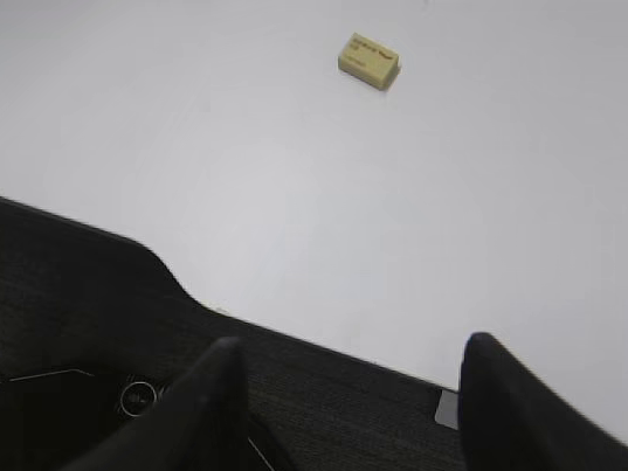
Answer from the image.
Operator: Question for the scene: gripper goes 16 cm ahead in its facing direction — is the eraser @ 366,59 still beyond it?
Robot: yes
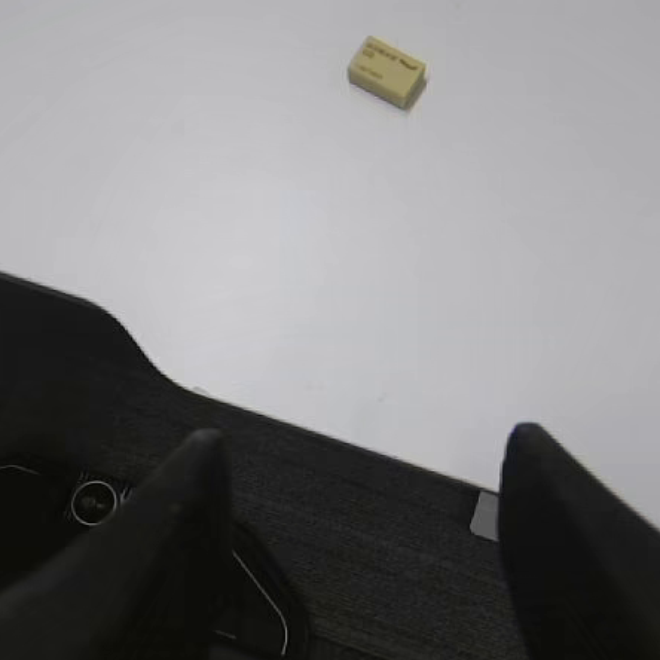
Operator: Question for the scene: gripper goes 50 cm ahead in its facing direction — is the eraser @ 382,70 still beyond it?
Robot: no
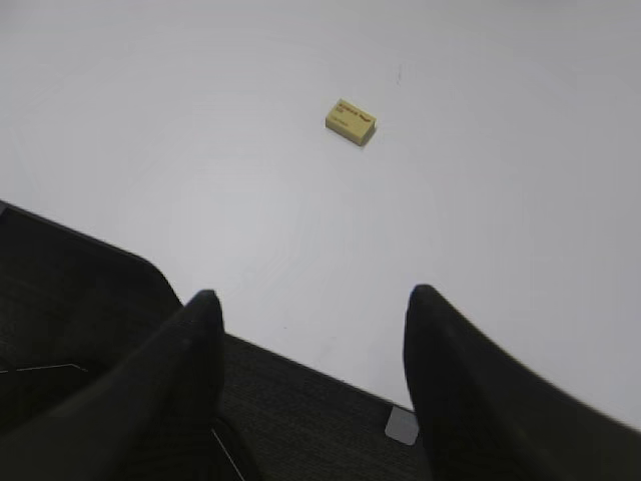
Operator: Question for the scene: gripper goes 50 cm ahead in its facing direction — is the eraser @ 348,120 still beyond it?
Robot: no
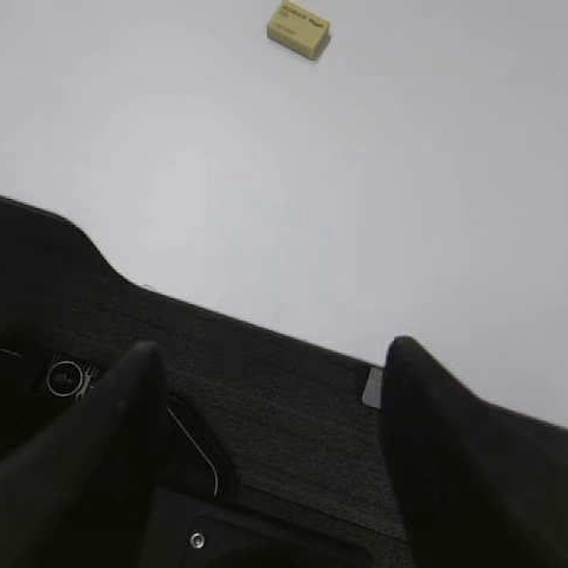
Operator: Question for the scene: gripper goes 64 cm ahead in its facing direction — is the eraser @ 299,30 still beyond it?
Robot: no
